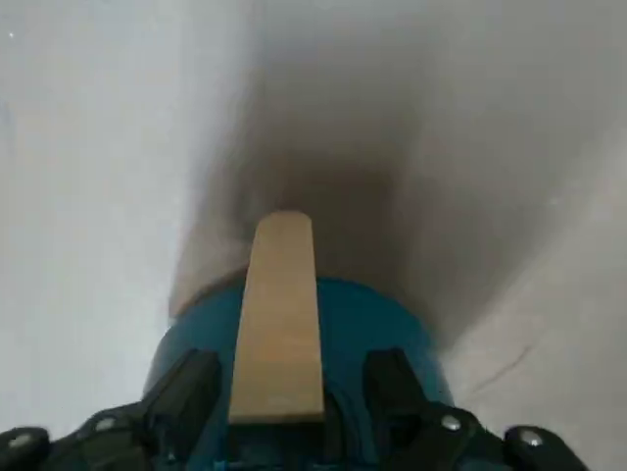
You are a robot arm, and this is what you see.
The distance between the lens and the spot at pixel [358, 279] is 28 cm.
The camera sees the spot at pixel [471, 267] at a depth of 27 cm.
The distance of the spot at pixel [390, 107] from the spot at pixel [471, 267] is about 14 cm.
In camera coordinates, the spot at pixel [349, 319] has a depth of 23 cm.
The camera is separated from the spot at pixel [389, 65] by 19 cm.
Of the spot at pixel [390, 107] and the spot at pixel [546, 226], the more remote from the camera is the spot at pixel [546, 226].
The z-distance from the camera to the spot at pixel [89, 192] is 23 cm.
